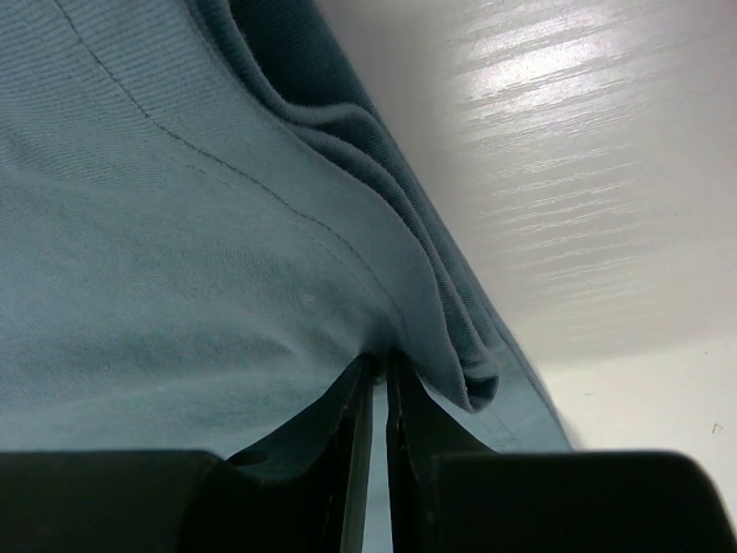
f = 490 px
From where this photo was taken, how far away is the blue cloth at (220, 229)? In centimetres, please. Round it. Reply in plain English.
Depth: 12 cm.
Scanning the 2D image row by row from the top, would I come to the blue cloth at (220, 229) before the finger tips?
Yes.
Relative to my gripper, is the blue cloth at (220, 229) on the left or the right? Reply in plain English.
Left, that's it.
